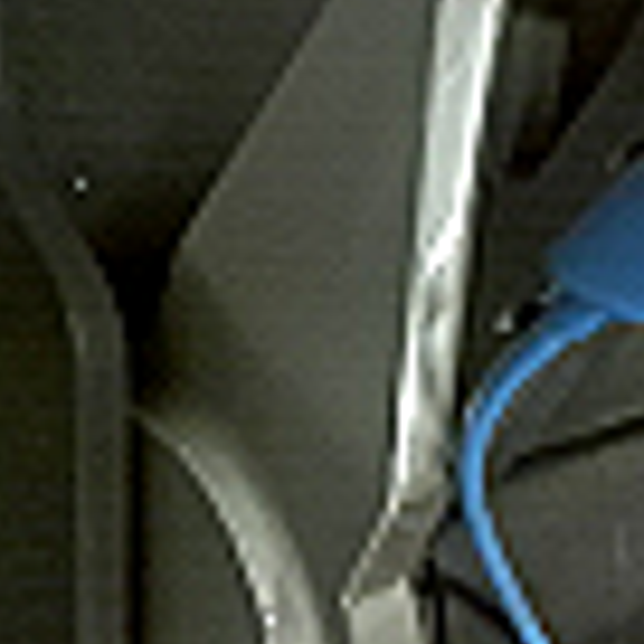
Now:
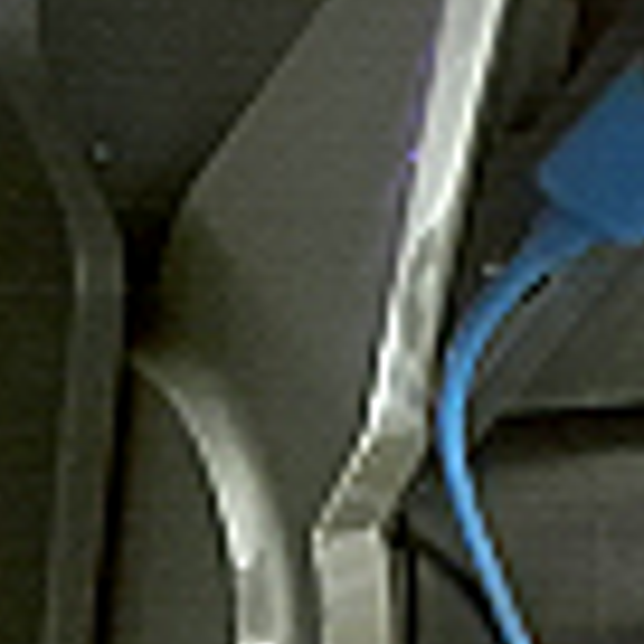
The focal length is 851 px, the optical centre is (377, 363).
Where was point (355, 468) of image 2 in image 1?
[382, 532]
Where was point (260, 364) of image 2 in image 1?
[273, 423]
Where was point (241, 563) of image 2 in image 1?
[272, 625]
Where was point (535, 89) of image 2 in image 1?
[532, 118]
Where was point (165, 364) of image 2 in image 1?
[173, 420]
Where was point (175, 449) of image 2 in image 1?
[192, 507]
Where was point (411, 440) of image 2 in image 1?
[434, 496]
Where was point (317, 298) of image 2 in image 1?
[326, 357]
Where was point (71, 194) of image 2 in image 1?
[60, 254]
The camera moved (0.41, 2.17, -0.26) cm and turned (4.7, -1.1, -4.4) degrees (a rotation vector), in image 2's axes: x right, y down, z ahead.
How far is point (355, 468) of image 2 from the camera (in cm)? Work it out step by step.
Match in image 1: (382, 532)
Lens distortion: small
Without the rotation = (382, 532) rotated by (-4.7, 1.1, 4.4) degrees = (383, 606)
Disparity in y = 606 - 468 = 138 px
Pixels from centre = 606 - 363 = 243 px
Depth = (focal length · move down - pixels from centre · move ahead) / disparity = (851 · 2.17 - 243 · (-0.26)) / 138 = (1846.67 - (-63.18)) / 138 = 1909.85 / 138 = 13.8 cm
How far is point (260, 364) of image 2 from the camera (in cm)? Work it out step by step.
Match in image 1: (273, 423)
Lens distortion: small
Without the rotation = (273, 423) rotated by (-4.7, 1.1, 4.4) degrees = (282, 486)
Disparity in y = 486 - 364 = 122 px
Pixels from centre = 486 - 363 = 123 px
Depth = (focal length · move down - pixels from centre · move ahead) / disparity = (851 · 2.17 - 123 · (-0.26)) / 122 = (1846.67 - (-31.98)) / 122 = 1878.65 / 122 = 15.4 cm
